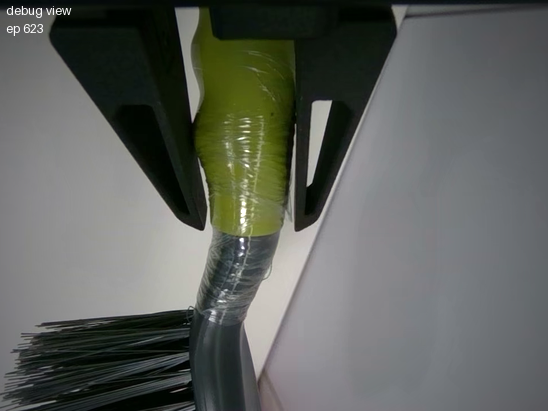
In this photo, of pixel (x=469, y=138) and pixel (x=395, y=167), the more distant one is pixel (x=395, y=167).
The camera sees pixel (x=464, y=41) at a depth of 27 centimetres.
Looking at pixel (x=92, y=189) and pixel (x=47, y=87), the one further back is pixel (x=92, y=189).
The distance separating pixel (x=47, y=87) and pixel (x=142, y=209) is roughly 12 centimetres.
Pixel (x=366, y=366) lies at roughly 30 centimetres from the camera.
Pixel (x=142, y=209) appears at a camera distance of 32 centimetres.
